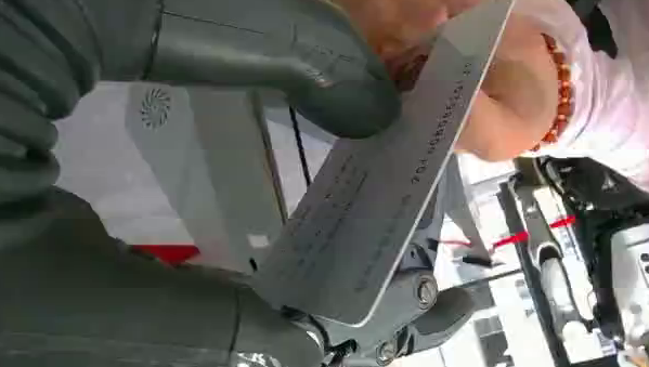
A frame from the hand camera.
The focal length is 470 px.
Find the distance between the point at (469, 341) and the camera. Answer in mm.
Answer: Approximately 5458 millimeters.
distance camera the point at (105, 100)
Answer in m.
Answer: Approximately 1.940 meters.
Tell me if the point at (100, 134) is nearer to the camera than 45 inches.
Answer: No.
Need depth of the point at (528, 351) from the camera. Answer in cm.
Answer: Approximately 512.2 centimeters.
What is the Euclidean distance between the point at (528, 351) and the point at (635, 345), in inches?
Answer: Approximately 164.4 inches.
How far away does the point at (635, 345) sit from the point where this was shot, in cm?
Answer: Approximately 141.7 centimeters.
